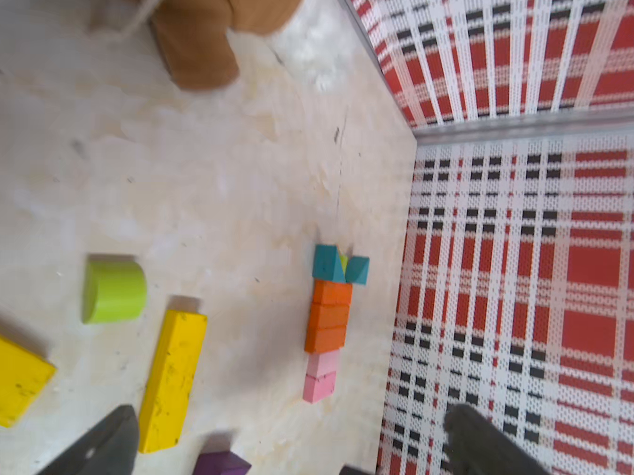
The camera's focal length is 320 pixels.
Q: If the orange block at (x=332, y=294) slides right in the image, does the sideways gap between it and the yellow bar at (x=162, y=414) get smaller?
A: no
Q: Which side should I shove the yellow bar from, right or left, so it slides out of the frame across the more distant side edge?
A: left
Q: Suppose the frame gets spun around a half turn. Would the orange block at (x=332, y=294) then be to the right or left of the lime cylinder at (x=115, y=296)?
A: left
Q: If the photo were flipped upside down, which of the yellow bar or the lime cylinder at (x=115, y=296) would end up nearer the top edge?
A: the yellow bar
Q: When painting this scene from back to front, would the yellow bar be painted after the orange block at (x=332, y=294)?
A: yes
Q: If a printed copy of the photo were rotated by 180 degrees once, where would the lime cylinder at (x=115, y=296) be, left or right?
A: right
